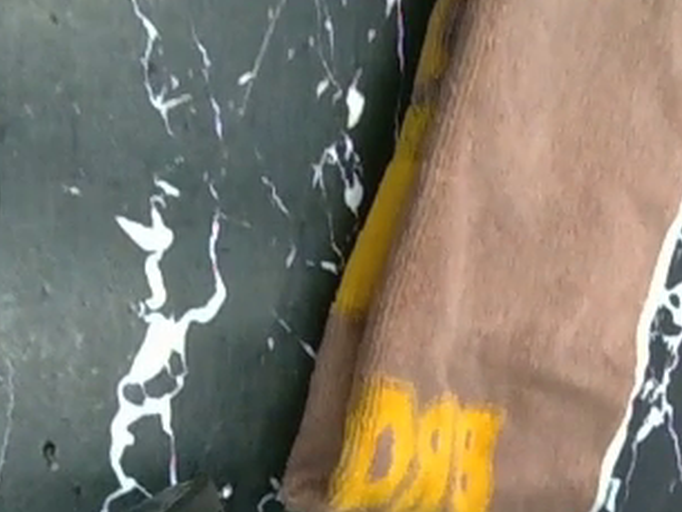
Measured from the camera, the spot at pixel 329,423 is 243 mm away.
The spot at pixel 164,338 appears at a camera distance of 226 mm.
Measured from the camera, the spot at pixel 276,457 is 253 mm away.
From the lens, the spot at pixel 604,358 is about 311 mm away.
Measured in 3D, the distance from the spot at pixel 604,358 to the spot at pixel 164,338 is 153 mm.
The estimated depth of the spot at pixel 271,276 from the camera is 241 mm.
